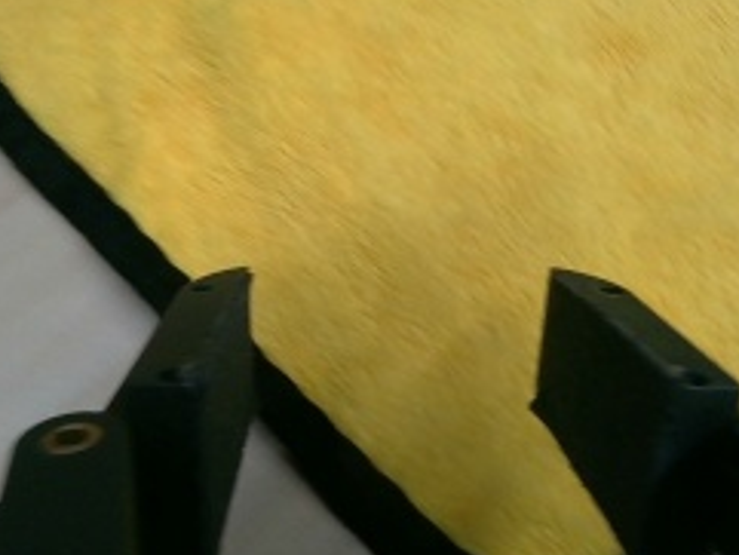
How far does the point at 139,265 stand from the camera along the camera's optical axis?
136mm

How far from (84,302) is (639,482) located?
105 mm

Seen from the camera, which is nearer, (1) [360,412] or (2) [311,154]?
(1) [360,412]

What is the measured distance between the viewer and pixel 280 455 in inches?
4.74

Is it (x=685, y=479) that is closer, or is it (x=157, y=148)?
(x=685, y=479)

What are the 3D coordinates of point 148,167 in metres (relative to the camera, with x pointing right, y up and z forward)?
(-0.049, 0.025, 0.146)

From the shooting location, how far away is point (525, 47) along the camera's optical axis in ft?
0.554

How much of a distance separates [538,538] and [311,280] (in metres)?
0.064

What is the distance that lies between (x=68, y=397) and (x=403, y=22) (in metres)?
0.119

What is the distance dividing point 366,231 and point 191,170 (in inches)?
1.64

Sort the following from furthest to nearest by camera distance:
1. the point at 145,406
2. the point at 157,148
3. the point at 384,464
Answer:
the point at 157,148, the point at 384,464, the point at 145,406

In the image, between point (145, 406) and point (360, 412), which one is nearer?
point (145, 406)

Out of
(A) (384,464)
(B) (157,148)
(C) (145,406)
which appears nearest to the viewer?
(C) (145,406)

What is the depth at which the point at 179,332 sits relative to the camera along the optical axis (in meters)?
0.078

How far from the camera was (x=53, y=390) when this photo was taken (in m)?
0.123

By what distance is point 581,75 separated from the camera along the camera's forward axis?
0.166 metres

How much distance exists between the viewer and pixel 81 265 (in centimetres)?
13.5

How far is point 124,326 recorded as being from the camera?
12.9 centimetres

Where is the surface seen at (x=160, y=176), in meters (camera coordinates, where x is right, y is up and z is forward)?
(-0.046, 0.022, 0.146)

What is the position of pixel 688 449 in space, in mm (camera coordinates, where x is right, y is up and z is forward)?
(34, -18, 72)

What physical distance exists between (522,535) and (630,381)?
51 millimetres

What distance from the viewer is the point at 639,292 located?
0.459 ft
